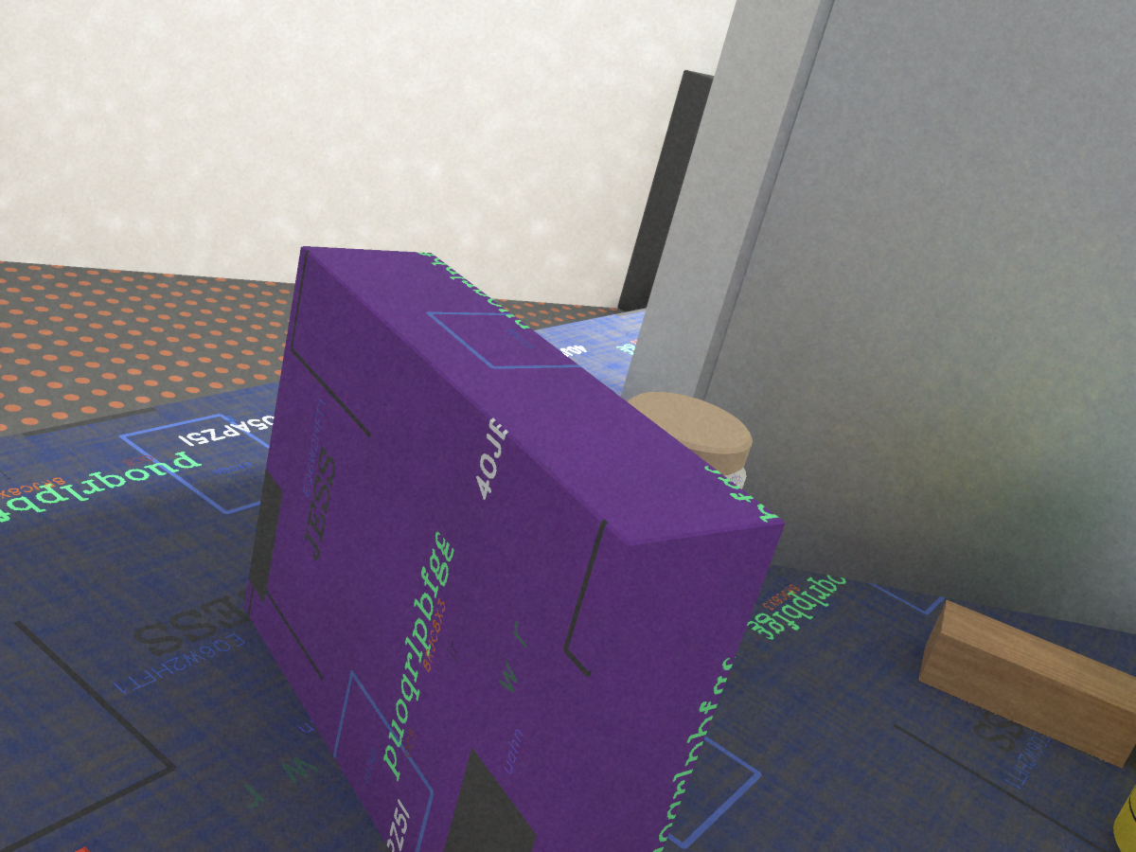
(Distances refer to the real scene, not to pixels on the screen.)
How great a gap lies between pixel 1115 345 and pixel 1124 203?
0.258 ft

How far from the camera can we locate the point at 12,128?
2.495 m

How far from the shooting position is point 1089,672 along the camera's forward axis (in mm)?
566

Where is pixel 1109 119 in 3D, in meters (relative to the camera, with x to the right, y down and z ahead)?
(0.269, -0.152, 0.556)

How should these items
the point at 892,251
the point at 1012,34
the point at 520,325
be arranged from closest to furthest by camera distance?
the point at 520,325 → the point at 1012,34 → the point at 892,251

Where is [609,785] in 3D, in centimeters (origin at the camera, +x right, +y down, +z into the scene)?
(1.2, 10.4, 32.5)

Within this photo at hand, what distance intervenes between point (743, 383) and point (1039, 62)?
213 mm

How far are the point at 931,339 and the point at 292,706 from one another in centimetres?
37.7

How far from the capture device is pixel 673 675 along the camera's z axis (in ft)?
1.040

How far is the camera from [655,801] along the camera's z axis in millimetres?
344

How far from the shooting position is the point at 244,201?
110.45 inches

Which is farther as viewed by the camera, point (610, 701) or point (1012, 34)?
point (1012, 34)

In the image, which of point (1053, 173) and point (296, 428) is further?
point (1053, 173)

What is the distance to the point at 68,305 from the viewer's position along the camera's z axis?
8.143 ft

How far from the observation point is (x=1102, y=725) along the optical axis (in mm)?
548

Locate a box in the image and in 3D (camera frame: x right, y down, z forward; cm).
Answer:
[490,569], at (-2.3, 4.2, 32.9)

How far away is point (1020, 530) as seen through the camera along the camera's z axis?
0.654m

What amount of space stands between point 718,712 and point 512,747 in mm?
208
